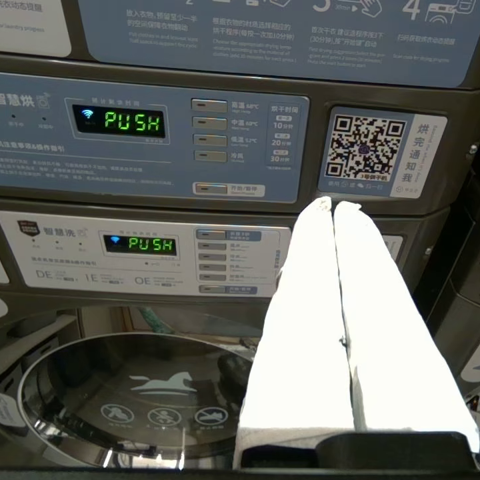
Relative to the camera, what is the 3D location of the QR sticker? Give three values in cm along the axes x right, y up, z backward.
(6.0, 9.4, -38.0)
